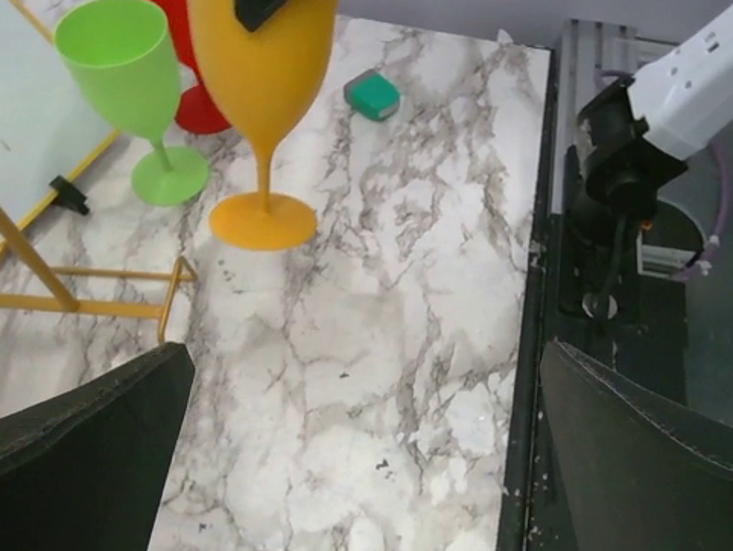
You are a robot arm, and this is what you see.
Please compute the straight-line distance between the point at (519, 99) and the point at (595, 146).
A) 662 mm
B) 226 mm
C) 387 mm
B
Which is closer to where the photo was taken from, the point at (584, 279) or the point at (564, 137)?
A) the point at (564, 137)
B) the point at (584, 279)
B
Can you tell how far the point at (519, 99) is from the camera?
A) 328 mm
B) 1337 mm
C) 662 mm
C
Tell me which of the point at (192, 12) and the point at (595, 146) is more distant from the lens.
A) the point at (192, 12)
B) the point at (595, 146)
B
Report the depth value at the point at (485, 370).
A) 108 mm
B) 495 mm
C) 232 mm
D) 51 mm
B
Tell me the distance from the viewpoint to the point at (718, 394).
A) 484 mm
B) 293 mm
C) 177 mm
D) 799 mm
A
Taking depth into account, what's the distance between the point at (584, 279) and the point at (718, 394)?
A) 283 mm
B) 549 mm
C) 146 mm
C
